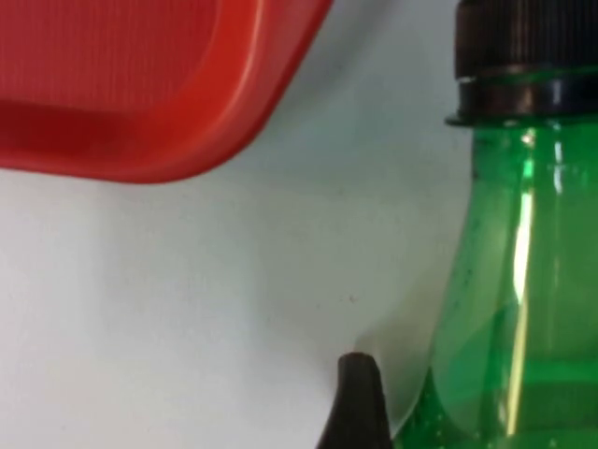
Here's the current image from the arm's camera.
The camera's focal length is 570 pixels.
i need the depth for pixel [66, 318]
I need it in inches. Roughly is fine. 5
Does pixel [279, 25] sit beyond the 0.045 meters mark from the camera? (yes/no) Yes
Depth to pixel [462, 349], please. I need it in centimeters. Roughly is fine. 11
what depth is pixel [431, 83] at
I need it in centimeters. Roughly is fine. 11
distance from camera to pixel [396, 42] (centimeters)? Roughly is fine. 10
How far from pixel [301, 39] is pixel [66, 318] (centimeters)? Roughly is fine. 8
